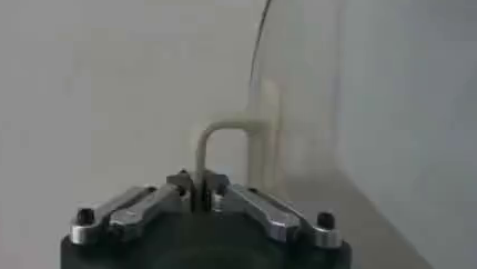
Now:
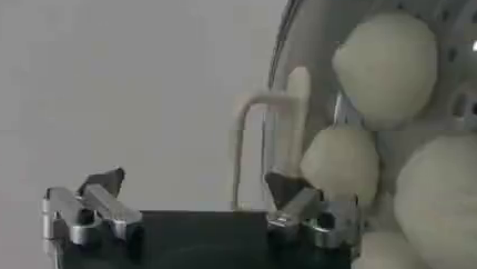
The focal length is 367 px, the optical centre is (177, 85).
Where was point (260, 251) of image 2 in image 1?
on the gripper
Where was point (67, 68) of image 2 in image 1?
out of view
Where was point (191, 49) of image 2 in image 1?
out of view
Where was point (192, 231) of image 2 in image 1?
on the gripper
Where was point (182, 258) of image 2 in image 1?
on the gripper
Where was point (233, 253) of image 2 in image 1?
on the gripper
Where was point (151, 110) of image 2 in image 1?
out of view
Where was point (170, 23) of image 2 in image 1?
out of view
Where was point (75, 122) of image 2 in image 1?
out of view
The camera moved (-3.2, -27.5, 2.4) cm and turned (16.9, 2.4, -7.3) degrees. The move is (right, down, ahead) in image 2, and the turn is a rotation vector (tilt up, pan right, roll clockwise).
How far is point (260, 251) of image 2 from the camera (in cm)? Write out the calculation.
Match in image 1: it moves with the camera, so can't triangulate
Depth ≈ 11.5 cm
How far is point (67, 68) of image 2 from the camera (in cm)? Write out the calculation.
Match in image 1: out of view, so can't triangulate
Depth ≈ 56.2 cm
